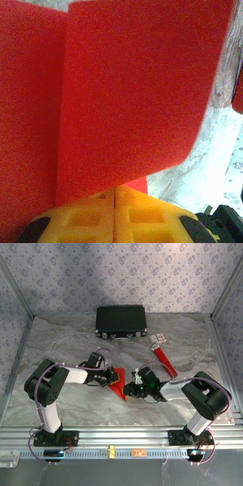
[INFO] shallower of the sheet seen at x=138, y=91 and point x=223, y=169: the sheet seen at x=138, y=91
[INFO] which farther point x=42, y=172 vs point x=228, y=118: point x=228, y=118
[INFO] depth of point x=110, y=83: 6cm
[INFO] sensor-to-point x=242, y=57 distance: 27cm
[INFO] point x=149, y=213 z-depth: 7cm
